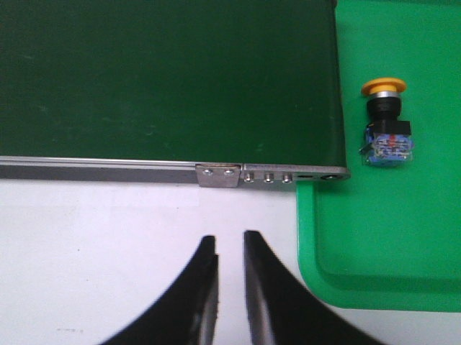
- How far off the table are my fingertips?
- The tips are 190 mm up.
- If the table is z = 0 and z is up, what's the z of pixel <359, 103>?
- It's 0 mm up.
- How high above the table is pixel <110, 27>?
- It's 70 mm up.
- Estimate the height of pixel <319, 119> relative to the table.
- It's 66 mm up.
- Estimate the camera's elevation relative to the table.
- The camera is at 311 mm.
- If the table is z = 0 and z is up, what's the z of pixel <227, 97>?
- Its height is 66 mm.
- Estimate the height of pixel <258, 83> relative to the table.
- It's 66 mm up.
